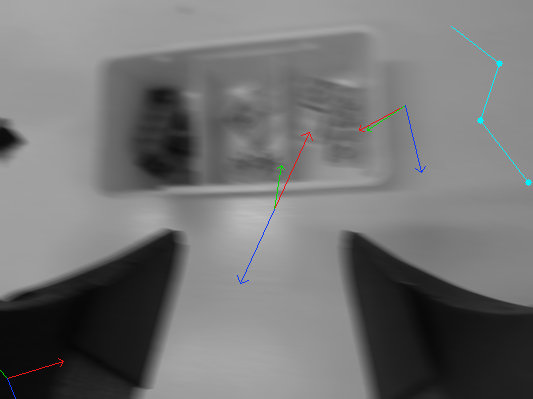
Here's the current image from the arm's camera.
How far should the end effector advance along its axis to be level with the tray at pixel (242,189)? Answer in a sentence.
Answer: The gripper's remaining advance to be level with the tray at pixel (242,189) is 11.0 centimeters.
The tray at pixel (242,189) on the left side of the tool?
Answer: yes
